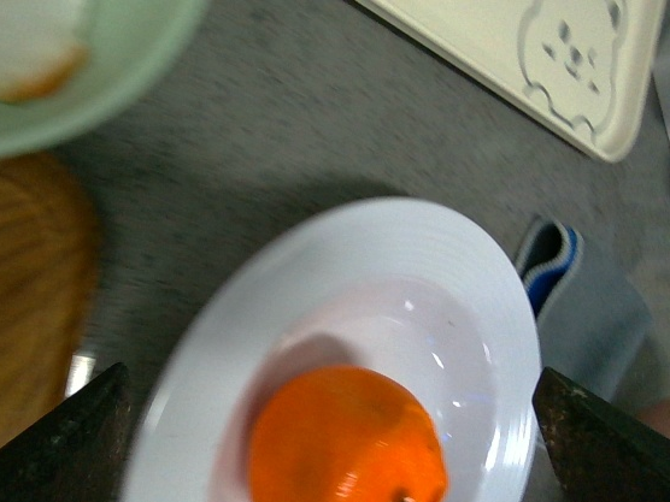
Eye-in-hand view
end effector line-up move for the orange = right 1.0 centimeters and down 4.8 centimeters
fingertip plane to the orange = 2.1 centimeters
